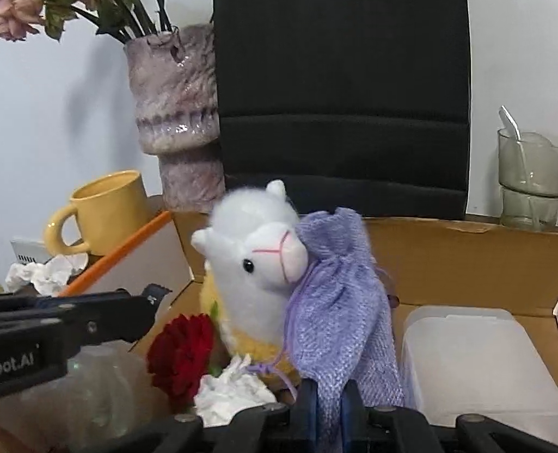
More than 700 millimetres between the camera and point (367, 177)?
no
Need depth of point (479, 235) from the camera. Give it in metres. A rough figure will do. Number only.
0.25
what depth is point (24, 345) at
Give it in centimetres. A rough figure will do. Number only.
10
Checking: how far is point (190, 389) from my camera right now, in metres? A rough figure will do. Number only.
0.20
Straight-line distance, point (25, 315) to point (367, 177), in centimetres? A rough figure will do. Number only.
32
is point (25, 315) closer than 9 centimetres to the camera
no
